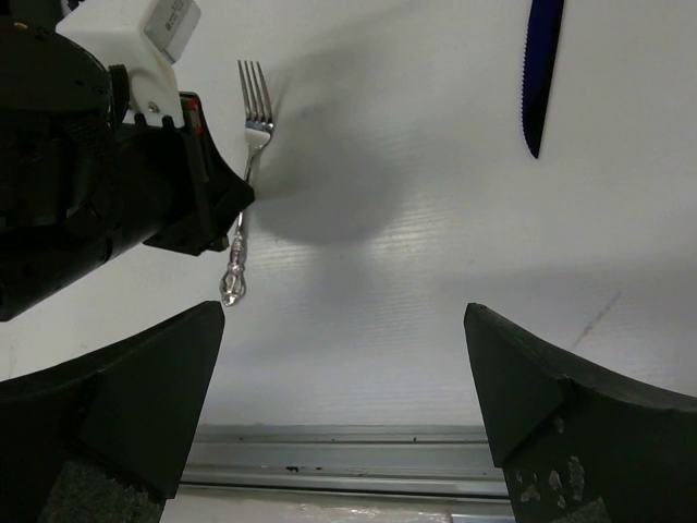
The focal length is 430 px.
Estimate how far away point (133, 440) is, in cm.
9.3
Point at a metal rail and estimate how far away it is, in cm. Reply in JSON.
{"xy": [349, 441], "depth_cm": 35.4}
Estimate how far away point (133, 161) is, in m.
0.221
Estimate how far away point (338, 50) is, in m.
0.329
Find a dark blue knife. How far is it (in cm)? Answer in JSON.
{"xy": [541, 67], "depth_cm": 27.9}
